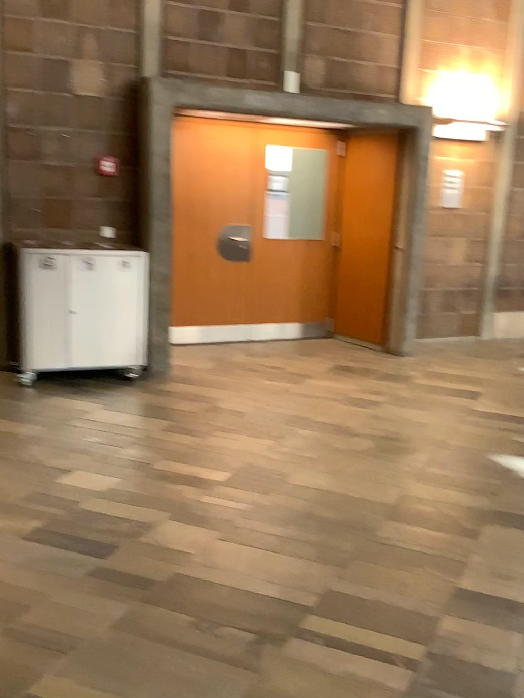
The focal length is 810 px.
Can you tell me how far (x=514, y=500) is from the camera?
4.11 m

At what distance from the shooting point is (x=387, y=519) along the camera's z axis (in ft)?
12.6

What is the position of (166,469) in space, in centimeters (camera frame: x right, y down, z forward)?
(-52, 66, 442)

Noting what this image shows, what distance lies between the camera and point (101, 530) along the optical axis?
362 cm

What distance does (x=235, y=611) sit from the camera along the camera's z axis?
9.74 feet

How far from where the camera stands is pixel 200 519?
3.78 m

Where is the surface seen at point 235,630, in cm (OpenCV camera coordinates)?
(-9, 99, 284)

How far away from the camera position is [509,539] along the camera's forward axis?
3.66 metres

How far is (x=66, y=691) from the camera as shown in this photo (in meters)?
2.47

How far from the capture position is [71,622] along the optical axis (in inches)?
112

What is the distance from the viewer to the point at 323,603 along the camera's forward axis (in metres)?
3.04

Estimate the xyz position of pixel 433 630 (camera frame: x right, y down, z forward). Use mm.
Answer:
(620, 1016, 2882)
